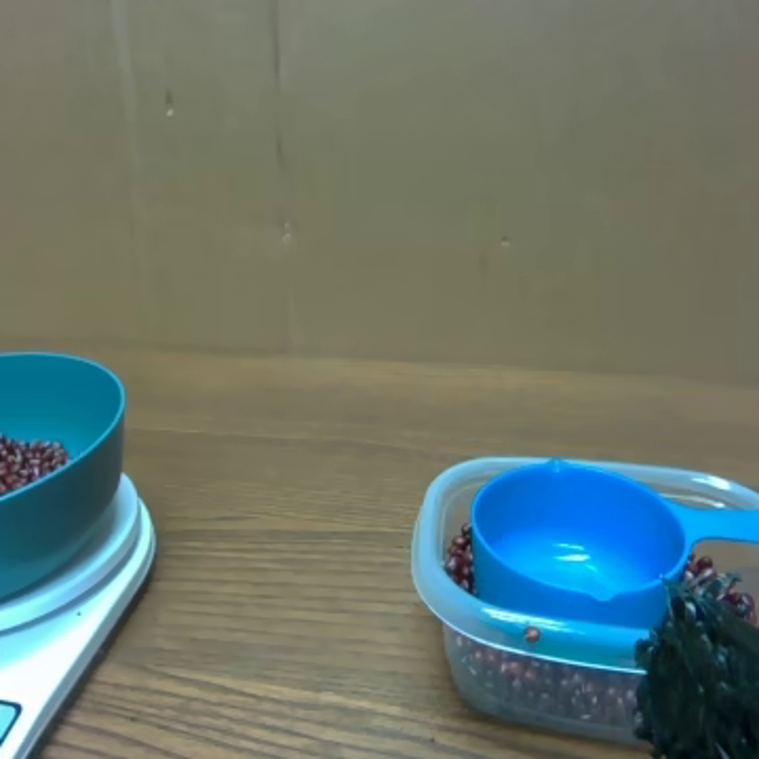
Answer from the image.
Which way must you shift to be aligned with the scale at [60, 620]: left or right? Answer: left
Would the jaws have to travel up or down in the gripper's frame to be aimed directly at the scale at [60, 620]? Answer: down
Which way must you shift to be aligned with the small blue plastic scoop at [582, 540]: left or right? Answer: right
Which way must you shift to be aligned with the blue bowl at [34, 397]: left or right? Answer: left
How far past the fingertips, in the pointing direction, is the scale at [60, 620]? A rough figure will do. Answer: ~17 cm
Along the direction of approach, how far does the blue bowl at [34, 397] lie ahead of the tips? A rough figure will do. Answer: ~29 cm
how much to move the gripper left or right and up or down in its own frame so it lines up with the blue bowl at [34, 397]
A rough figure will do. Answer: left 18 cm, then down 11 cm
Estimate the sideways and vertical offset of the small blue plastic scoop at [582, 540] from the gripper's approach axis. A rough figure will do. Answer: right 12 cm, then down 13 cm
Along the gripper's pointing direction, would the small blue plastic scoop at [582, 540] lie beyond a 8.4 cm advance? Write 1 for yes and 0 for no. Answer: 1
